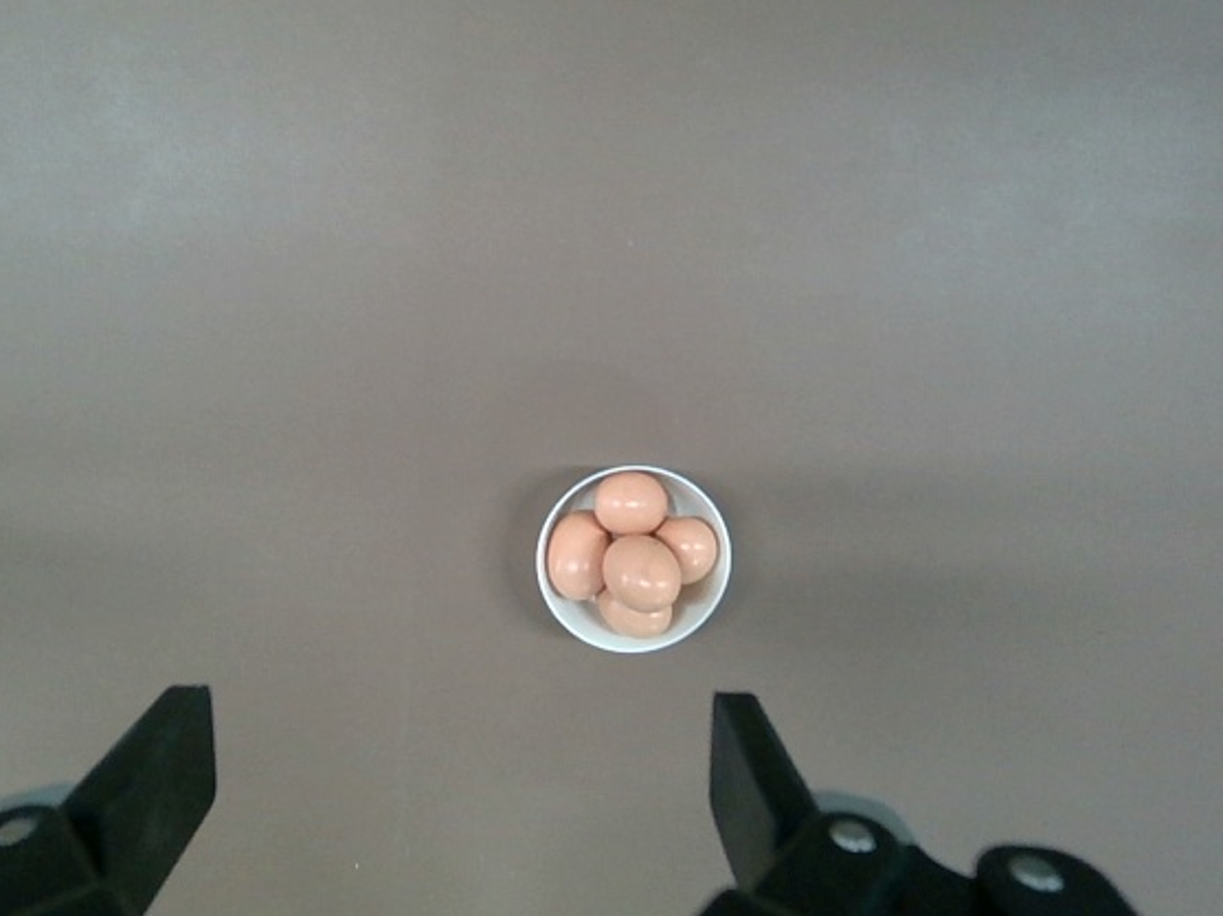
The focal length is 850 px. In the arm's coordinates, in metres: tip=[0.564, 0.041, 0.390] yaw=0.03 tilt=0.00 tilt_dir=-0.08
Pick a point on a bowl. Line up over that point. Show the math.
Bowl: pixel (699, 600)
Spot straight below the gripper: (500, 423)
Offset right in the picture ≈ 0.123 m
Offset up in the picture ≈ -0.109 m
Picture right, in the arm's axes = (cos(yaw), sin(yaw)) = (cos(0.03), sin(0.03)) = (1.000, 0.030)
Picture up, in the arm's axes = (-sin(yaw), cos(yaw)) = (-0.030, 1.000)
Move = offset right × picture right + offset up × picture up = 0.123 × (1.000, 0.030) + (-0.109) × (-0.030, 1.000) = (0.126, -0.105) m
Target = tip + move = (0.564, 0.041) + (0.126, -0.105) = (0.690, -0.064) m
Distance to move = √(0.126² + (-0.105)²) = 0.164 m
Lined up before the move (within 0.02 m)? 0.164 ≥ 0.02, so no
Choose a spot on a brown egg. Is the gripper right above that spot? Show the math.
Brown egg: pixel (688, 539)
Spot straight below the gripper: (500, 423)
Offset right in the picture ≈ 0.114 m
Offset up in the picture ≈ -0.067 m
Picture right, in the arm's axes = (cos(yaw), sin(yaw)) = (cos(0.03), sin(0.03)) = (1.000, 0.030)
Picture up, in the arm's axes = (-sin(yaw), cos(yaw)) = (-0.030, 1.000)
Move = offset right × picture right + offset up × picture up = 0.114 × (1.000, 0.030) + (-0.067) × (-0.030, 1.000) = (0.116, -0.064) m
Target = tip + move = (0.564, 0.041) + (0.116, -0.064) = (0.680, -0.023) m
Distance to move = √(0.116² + (-0.064)²) = 0.132 m
Lined up (within 0.02 m)? 0.132 ≥ 0.02, so no
